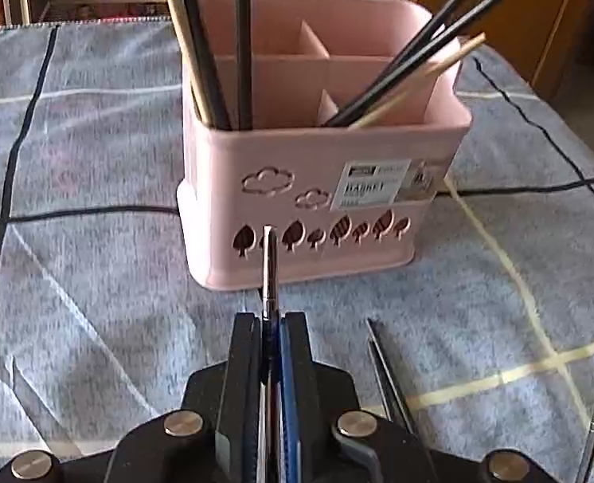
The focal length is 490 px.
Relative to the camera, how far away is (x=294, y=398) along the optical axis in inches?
3.62

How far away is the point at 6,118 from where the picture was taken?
0.351 meters

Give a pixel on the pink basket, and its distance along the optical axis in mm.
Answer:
[319,186], 246 mm

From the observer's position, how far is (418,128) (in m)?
0.234

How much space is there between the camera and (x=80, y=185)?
314 mm

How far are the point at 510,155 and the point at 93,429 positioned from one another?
15.90 inches

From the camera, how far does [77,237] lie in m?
0.285

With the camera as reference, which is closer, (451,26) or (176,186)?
(451,26)

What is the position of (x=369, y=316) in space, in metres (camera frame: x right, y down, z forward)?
(0.043, 0.044, 0.286)

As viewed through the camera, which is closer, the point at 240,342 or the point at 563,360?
the point at 240,342

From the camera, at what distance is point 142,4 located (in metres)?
1.381

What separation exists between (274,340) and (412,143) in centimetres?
15.4

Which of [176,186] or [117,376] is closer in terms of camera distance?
[117,376]

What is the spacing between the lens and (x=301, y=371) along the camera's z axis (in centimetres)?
10.0

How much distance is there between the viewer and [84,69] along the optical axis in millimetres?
415

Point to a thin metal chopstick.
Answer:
[270,281]

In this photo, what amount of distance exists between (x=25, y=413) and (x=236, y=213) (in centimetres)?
15.0

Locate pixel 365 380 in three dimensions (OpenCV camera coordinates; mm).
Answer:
(37, 76, 257)

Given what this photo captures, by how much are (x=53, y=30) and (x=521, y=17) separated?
1.606m
